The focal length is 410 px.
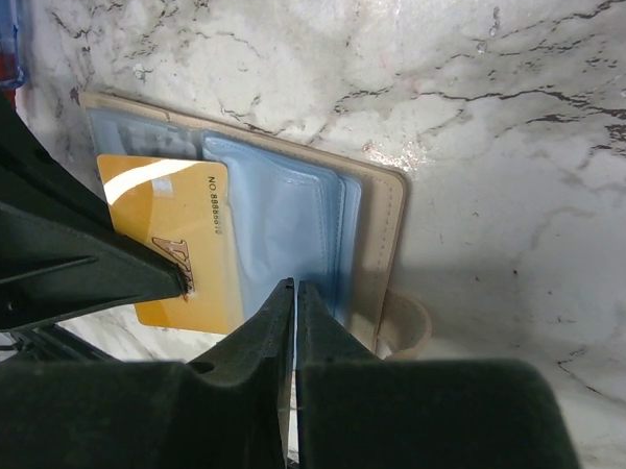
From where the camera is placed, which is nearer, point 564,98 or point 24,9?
point 564,98

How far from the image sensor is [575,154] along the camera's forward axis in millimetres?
92

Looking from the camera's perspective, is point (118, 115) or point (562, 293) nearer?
point (562, 293)

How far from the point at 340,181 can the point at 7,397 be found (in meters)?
0.105

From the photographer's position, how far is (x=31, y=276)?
0.567 ft

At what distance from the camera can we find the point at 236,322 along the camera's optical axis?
18.5 cm

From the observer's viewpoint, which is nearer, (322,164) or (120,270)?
(322,164)

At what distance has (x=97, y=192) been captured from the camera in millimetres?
237

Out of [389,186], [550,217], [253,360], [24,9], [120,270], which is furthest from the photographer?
[24,9]

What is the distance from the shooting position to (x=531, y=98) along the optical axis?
0.304ft

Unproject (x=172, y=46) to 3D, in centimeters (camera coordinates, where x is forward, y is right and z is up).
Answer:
(15.3, -5.3, 7.1)

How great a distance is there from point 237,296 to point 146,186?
0.059 m

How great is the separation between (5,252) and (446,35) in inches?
7.20

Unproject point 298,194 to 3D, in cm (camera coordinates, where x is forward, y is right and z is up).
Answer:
(13.3, -0.5, 1.3)

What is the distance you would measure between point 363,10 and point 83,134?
176mm

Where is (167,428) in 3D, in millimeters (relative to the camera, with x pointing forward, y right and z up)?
(32, -12, -15)

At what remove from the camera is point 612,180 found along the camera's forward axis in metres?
0.090

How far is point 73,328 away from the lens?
38.2 centimetres

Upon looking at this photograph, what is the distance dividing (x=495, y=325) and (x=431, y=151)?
0.056m

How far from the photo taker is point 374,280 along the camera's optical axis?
0.139 metres

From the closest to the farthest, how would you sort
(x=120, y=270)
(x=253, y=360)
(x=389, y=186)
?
(x=253, y=360), (x=389, y=186), (x=120, y=270)

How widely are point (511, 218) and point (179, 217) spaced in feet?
0.392

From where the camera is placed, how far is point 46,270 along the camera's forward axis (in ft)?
0.544
